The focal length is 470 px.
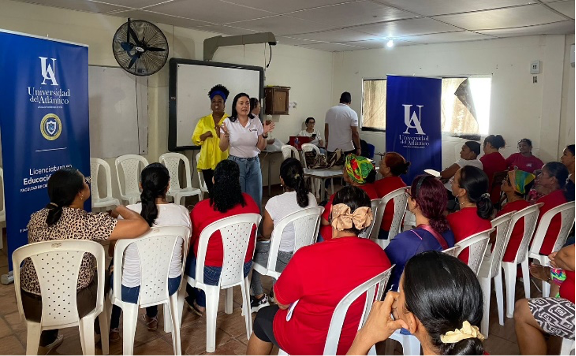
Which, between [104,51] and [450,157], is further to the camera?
[450,157]

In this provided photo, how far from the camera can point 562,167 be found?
3.21 m

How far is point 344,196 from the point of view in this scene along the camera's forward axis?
2.25 m

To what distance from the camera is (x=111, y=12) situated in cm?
530

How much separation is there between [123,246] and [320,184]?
15.6 ft

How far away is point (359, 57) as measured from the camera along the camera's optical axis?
8609 millimetres

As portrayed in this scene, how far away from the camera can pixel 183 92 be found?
246 inches

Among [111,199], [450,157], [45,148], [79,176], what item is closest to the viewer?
[79,176]

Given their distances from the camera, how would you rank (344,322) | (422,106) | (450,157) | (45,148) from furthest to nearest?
1. (450,157)
2. (422,106)
3. (45,148)
4. (344,322)

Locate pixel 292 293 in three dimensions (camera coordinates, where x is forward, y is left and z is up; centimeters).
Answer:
(186, -2, -46)

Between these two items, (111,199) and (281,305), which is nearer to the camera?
(281,305)

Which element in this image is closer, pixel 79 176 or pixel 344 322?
pixel 344 322

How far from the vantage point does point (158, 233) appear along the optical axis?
7.73 feet

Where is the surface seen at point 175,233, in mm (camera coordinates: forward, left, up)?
(2410, 582, -285)

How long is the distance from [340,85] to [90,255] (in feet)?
23.9

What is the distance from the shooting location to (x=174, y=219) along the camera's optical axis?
256cm

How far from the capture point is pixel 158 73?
6.07 metres

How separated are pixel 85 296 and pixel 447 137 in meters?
6.69

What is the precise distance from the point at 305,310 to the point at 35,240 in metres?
1.38

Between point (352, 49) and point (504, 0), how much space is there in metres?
4.17

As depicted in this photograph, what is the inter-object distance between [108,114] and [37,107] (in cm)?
211

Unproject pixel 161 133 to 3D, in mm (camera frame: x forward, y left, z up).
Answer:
(6242, 1698, 591)

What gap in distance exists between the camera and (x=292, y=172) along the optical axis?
3.08 m
